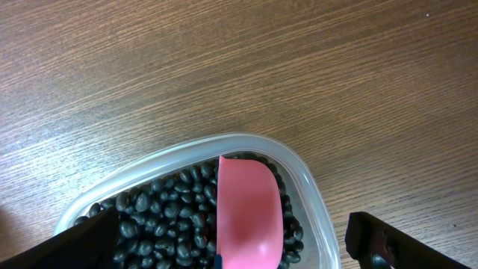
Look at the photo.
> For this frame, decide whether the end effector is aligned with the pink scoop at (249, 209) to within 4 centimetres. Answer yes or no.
yes
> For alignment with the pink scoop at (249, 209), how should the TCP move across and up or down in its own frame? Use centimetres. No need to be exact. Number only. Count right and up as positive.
1, -2
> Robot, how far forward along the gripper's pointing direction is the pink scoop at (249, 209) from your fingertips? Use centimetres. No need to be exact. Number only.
3
